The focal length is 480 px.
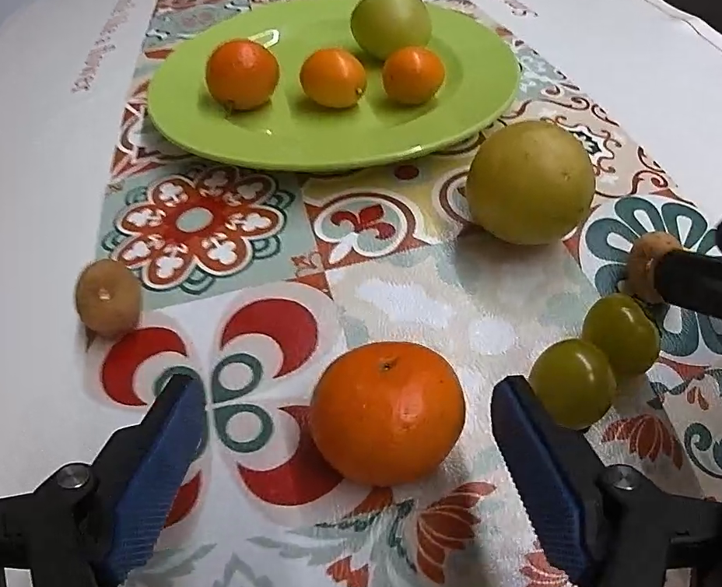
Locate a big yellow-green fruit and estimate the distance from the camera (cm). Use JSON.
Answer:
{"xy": [530, 193], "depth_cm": 15.8}

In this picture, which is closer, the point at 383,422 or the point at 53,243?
the point at 383,422

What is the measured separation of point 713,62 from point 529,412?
44.2cm

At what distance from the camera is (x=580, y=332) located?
164 mm

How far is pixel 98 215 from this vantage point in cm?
21.1

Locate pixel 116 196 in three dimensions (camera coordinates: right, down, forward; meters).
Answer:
(-0.125, -0.048, 0.218)

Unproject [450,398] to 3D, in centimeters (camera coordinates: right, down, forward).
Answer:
(2.3, 2.8, 12.2)

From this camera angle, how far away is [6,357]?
162mm

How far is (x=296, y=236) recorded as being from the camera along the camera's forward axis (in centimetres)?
19.6

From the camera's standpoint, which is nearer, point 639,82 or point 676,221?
point 676,221

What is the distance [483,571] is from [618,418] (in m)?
0.069

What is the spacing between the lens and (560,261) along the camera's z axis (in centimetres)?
18.4

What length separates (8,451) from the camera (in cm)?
13.8

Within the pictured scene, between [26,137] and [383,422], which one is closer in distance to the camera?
[383,422]

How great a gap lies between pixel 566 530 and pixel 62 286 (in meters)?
0.208

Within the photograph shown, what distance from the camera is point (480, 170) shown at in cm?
16.8

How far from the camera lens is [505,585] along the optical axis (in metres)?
0.115

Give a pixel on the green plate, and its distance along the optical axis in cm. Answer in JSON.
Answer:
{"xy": [212, 133], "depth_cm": 21.8}

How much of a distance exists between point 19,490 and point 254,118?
211 mm
